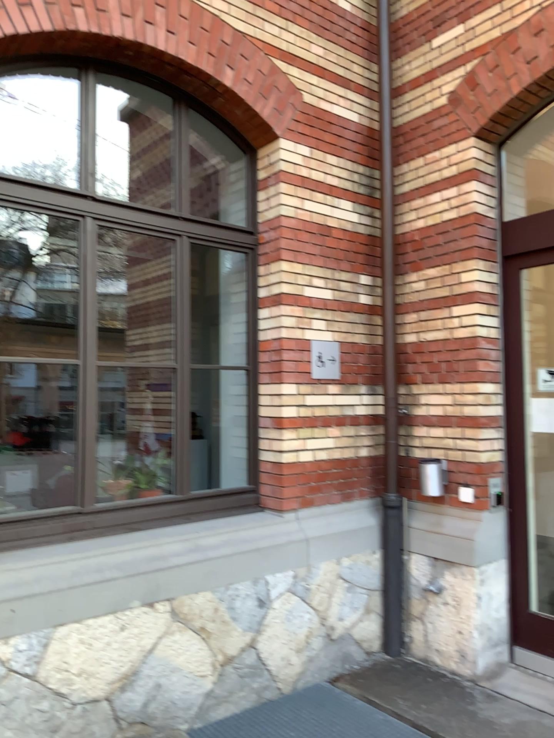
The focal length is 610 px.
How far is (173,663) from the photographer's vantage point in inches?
122

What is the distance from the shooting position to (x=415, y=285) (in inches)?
163

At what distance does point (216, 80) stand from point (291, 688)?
3.58m

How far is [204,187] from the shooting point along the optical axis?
13.9 ft

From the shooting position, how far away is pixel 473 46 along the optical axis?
3850mm

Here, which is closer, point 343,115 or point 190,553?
point 190,553

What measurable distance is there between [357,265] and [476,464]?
1.55 metres

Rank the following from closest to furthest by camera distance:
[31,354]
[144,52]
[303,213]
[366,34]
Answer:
[31,354]
[144,52]
[303,213]
[366,34]

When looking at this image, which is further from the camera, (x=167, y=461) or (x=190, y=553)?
(x=167, y=461)

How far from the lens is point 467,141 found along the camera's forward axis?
3877 mm

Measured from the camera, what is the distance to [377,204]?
14.2ft

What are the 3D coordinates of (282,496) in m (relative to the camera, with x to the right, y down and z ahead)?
(0.04, 0.84, 3.78)

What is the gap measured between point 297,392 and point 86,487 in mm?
1390

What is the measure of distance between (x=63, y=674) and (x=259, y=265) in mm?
2403

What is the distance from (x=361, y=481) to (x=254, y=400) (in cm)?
97

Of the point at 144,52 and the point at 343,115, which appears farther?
the point at 343,115

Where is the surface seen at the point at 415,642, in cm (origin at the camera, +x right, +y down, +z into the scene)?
(89, 180, 390)

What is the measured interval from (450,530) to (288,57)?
3.19m

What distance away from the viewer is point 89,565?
287 cm

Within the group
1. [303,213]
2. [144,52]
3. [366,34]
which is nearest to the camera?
[144,52]

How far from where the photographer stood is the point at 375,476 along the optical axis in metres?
4.24

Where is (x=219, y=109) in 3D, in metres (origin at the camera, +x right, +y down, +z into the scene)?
(-0.35, -1.57, 3.80)

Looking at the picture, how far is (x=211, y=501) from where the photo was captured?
146 inches
